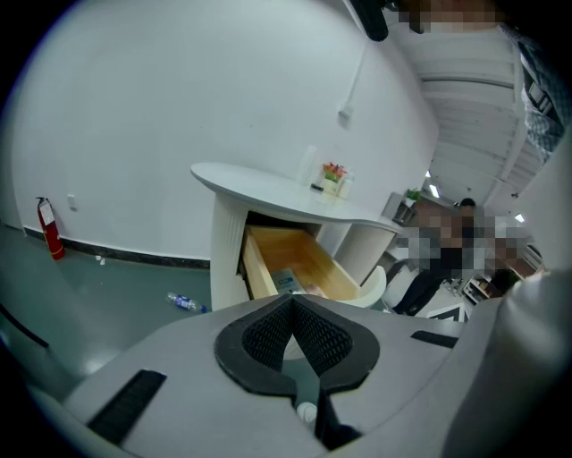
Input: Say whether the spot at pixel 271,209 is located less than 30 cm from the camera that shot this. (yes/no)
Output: yes
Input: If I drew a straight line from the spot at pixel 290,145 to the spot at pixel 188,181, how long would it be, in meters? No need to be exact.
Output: 0.59
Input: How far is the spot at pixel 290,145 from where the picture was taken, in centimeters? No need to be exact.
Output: 70
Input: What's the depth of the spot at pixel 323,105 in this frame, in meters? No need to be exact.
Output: 0.63
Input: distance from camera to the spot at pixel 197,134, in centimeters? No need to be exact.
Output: 50
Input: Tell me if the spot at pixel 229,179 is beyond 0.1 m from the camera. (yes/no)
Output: yes
